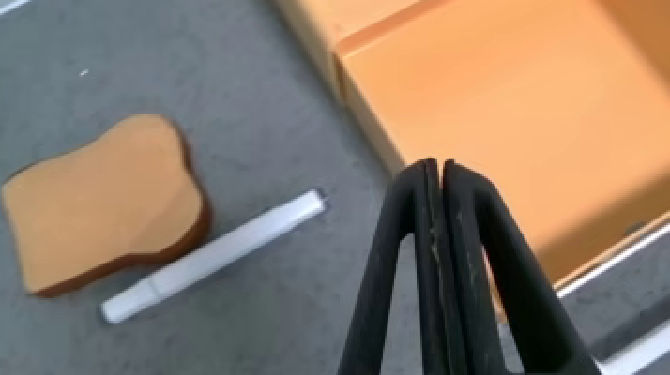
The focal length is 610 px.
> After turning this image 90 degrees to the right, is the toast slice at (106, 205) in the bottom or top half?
top
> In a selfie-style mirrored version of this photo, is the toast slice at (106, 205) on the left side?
no
